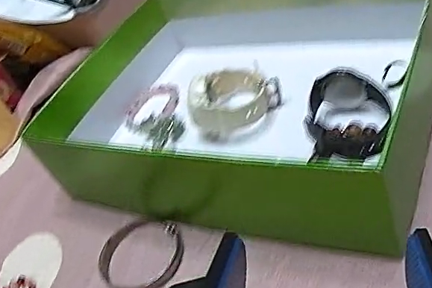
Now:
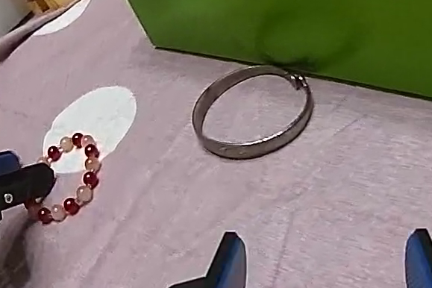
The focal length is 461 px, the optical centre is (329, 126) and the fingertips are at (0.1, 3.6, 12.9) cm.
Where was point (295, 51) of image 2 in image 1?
[169, 205]
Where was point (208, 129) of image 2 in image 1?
[112, 273]
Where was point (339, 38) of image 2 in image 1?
[198, 194]
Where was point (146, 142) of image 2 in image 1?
[71, 283]
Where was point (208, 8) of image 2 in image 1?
[103, 171]
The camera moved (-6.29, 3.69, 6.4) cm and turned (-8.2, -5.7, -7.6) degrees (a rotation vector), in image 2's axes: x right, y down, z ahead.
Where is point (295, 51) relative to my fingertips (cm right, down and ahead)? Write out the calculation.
In image 1: (169, 205)
Lens distortion: too large to triangulate
Estimated depth ≈ 22.8 cm
Right of the camera = (x − centre x) × depth / focal length = (295 − 329) × 22.8 / 461 = -1.7 cm
Down from the camera = (y − centre y) × depth / focal length = (51 − 126) × 22.8 / 461 = -3.7 cm
From the fingertips = (right, down, depth) − fingertips = (-1.7, -3.7, 22.8) − (0.1, 3.6, 12.9) = (-1.8, -7.3, 9.9) cm
Between the fingers? no
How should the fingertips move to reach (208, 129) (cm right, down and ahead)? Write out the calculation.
In image 1: (112, 273)
Lens distortion: too large to triangulate
Estimated depth ≈ 22.8 cm
Right of the camera = (x − centre x) × depth / focal length = (208 − 329) × 22.8 / 461 = -6.0 cm
Down from the camera = (y − centre y) × depth / focal length = (129 − 126) × 22.8 / 461 = 0.1 cm
From the fingertips = (right, down, depth) − fingertips = (-6.0, 0.1, 22.8) − (0.1, 3.6, 12.9) = (-6.1, -3.5, 9.9) cm
Between the fingers? no
